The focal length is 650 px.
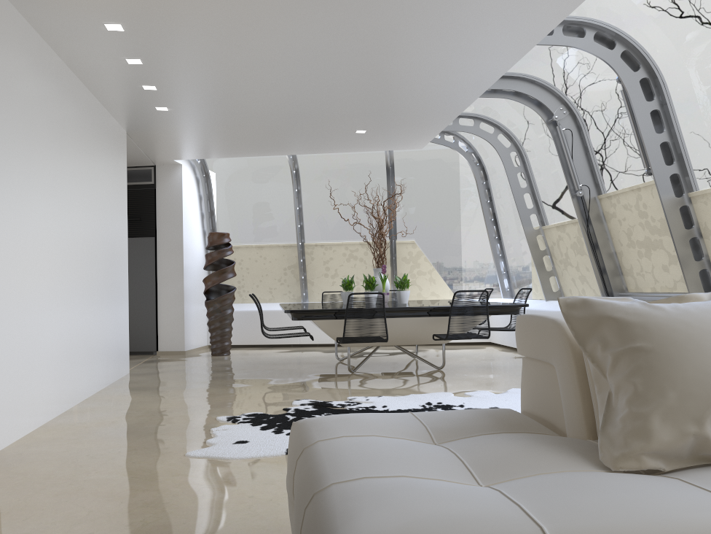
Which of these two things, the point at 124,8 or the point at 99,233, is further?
the point at 99,233

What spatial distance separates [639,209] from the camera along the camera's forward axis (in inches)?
255

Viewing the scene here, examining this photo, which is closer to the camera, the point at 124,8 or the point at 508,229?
the point at 124,8

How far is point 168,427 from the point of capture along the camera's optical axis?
4.56m

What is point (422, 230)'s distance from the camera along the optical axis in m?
10.7

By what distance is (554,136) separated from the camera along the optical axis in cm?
724

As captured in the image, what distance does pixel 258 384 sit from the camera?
6.59 m

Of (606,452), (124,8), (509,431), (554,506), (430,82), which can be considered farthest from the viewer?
(430,82)

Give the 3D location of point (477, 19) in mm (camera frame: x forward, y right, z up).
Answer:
(4737, 892, 1808)

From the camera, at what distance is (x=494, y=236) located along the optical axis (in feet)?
34.6

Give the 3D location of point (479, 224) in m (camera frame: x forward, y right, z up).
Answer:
(10.54, 2.03, 0.70)

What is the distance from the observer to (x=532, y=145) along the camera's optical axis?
8.42 meters

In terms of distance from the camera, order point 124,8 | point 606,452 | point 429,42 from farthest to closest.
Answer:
point 429,42 > point 124,8 > point 606,452

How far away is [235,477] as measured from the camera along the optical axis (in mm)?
3313

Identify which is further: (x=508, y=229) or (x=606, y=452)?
(x=508, y=229)

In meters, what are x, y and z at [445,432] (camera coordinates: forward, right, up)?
(2.17, 0.30, -0.56)

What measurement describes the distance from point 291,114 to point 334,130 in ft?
2.91

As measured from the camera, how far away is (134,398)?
585 cm

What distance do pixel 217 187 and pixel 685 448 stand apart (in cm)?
987

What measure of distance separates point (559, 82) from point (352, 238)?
185 inches

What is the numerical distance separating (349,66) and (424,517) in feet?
16.2

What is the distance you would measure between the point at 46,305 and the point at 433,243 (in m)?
6.88

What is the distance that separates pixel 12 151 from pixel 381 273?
456cm
